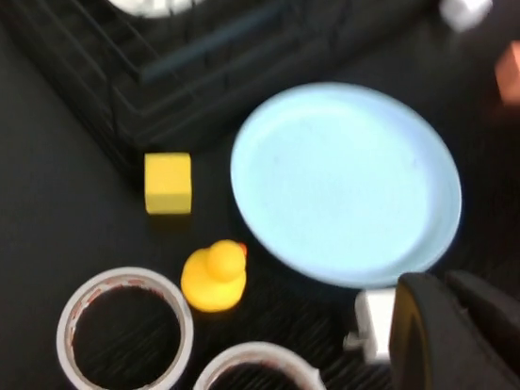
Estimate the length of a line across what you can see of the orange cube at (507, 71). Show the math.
True span ≈ 5.3 cm
Edges: (507, 49), (507, 103)
Apparent span = 103 - 49 = 54 px
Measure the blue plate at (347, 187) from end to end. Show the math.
True span ≈ 19.3 cm
Edges: (234, 147), (458, 222)
Apparent span = √((458 - 234)² + (222 - 147)²) = 236 px
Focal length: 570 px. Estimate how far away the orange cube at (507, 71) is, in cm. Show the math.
Distance = focal length × true span / apparent span = 570 × 5.3 / 54 = 55.9 cm
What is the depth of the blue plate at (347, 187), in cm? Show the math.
Distance = focal length × true span / apparent span = 570 × 19.3 / 236 = 46.6 cm
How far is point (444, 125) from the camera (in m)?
0.535
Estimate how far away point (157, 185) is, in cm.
44.7
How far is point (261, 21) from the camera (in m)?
0.578
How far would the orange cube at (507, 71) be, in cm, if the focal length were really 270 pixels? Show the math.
Distance = focal length × true span / apparent span = 270 × 5.3 / 54 = 26.5 cm
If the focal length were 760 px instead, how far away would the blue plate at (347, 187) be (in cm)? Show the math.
Distance = focal length × true span / apparent span = 760 × 19.3 / 236 = 62.2 cm
